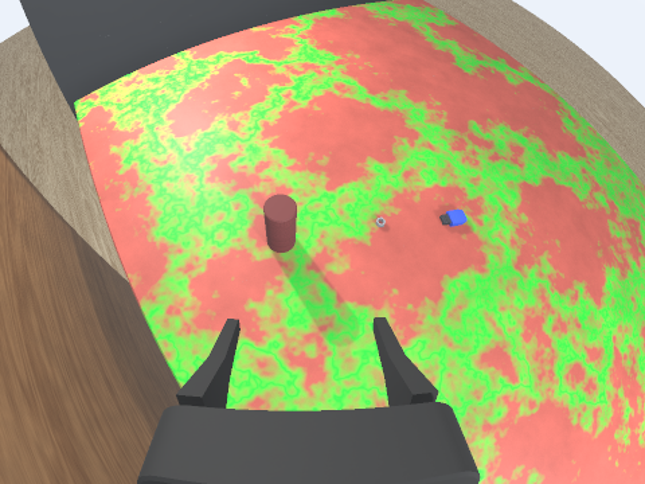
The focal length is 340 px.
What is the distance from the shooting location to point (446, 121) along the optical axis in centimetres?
47.2

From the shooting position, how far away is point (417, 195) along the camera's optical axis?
1.303ft

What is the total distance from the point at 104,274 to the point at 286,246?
2.217ft

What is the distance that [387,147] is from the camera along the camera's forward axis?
43.1cm

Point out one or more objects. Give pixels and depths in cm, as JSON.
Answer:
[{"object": "plug", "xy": [453, 218], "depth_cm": 37.5}, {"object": "cylinder", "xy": [280, 222], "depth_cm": 29.1}]

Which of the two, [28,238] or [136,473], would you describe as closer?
[136,473]

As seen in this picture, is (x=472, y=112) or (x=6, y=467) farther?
(x=472, y=112)

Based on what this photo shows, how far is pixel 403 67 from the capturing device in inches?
20.91

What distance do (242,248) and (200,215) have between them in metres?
0.064

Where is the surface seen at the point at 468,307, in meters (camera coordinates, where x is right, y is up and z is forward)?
(0.156, -0.069, 0.336)

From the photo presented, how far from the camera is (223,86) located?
46.5 cm

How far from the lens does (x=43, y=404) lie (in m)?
0.247

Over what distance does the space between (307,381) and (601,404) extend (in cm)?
37.0

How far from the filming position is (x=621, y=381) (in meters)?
0.301

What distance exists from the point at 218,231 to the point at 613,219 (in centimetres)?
61.2

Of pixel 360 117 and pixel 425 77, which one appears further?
pixel 425 77

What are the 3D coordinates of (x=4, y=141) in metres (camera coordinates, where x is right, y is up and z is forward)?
(-2.027, 0.646, 1.417)

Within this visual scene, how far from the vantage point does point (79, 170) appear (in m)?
1.351
